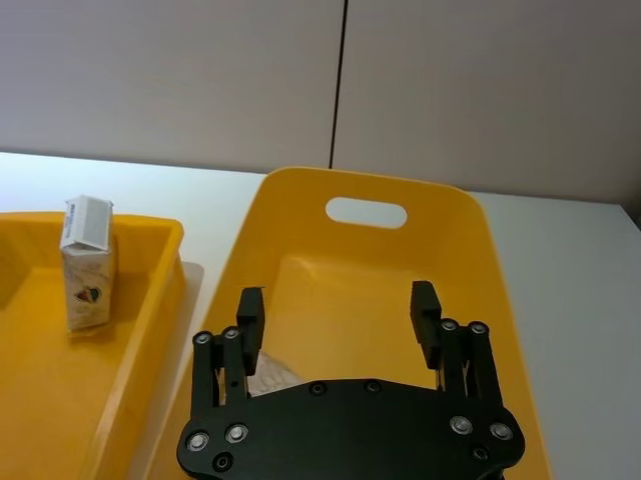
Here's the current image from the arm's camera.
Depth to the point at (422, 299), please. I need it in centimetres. 16.8 centimetres, roughly.
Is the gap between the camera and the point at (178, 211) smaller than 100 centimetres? yes
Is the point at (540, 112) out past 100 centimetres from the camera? no
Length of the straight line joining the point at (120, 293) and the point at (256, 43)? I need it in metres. Around 0.302 metres, point to point.
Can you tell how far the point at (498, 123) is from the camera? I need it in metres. Around 0.482 metres.
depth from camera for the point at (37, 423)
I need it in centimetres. The depth is 30.2 centimetres.
